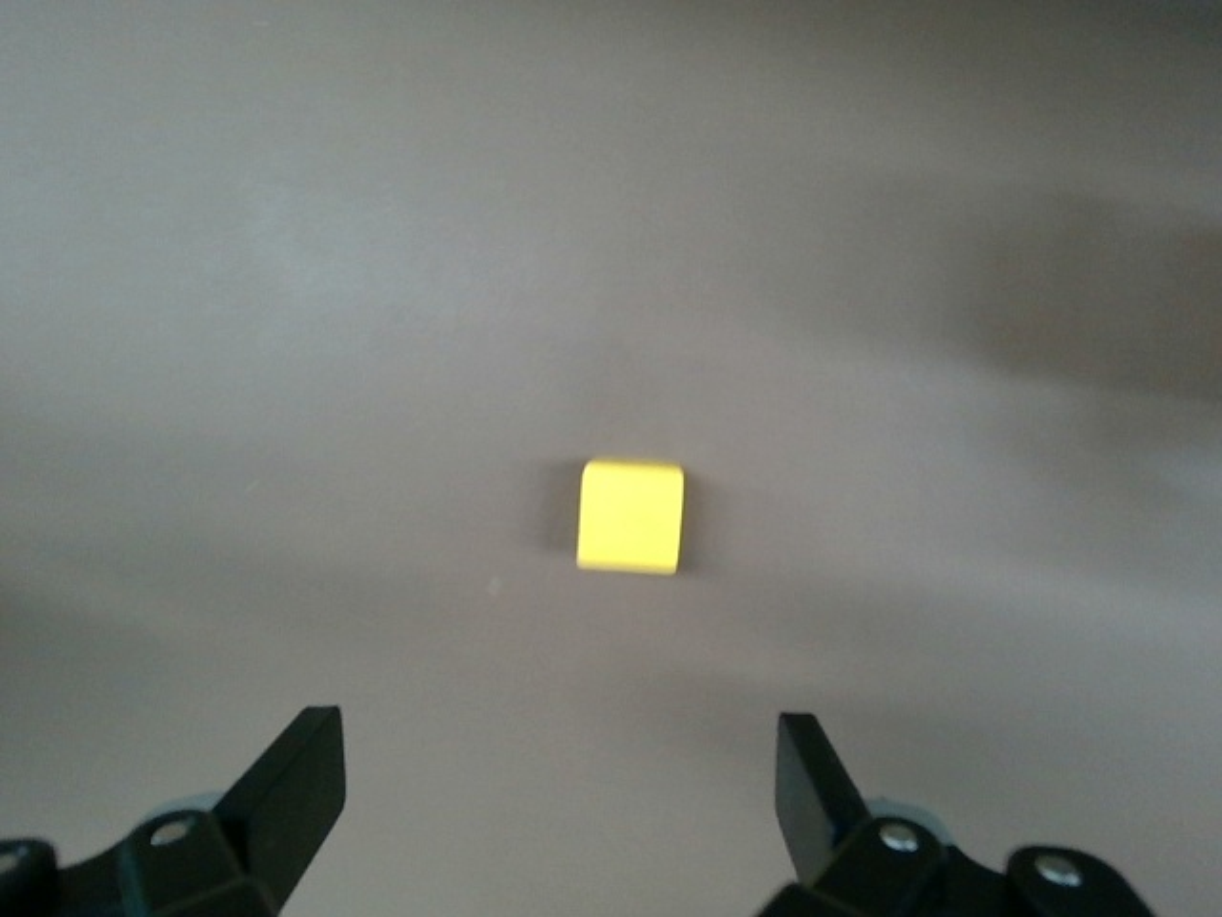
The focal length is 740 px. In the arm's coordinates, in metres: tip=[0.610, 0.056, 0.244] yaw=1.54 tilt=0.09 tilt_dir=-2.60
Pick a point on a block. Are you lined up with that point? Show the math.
Block: at (631, 516)
Spot straight below the gripper: (611, 566)
Error right in the picture ~ 0.010 m
Error up in the picture ~ 0.024 m
Picture right, in the arm's axes = (cos(yaw), sin(yaw)) = (cos(1.54), sin(1.54)) = (0.031, 1.000)
Picture up, in the arm's axes = (-sin(yaw), cos(yaw)) = (-1.000, 0.031)
Move = error right * picture right + error up * picture up = 0.010 * (0.031, 1.000) + 0.024 * (-1.000, 0.031) = (-0.024, 0.011) m
Goal = tip + move = (0.610, 0.056) + (-0.024, 0.011) = (0.586, 0.067) m
Length of the move = sqrt((-0.024)**2 + 0.011**2) = 0.026 m
Lined up (within 0.02 m)? 0.026 >= 0.02, so no
